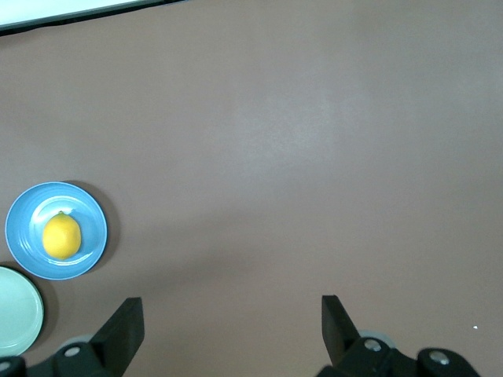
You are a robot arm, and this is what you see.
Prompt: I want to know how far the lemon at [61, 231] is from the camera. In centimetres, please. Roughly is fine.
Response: Around 57 centimetres.

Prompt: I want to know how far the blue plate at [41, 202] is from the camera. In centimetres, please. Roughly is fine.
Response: Around 61 centimetres.

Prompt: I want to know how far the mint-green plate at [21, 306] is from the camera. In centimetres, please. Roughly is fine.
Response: Around 61 centimetres.

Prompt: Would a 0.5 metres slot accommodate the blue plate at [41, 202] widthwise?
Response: Yes.

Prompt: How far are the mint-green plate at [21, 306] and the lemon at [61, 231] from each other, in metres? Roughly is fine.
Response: Around 0.20 metres.

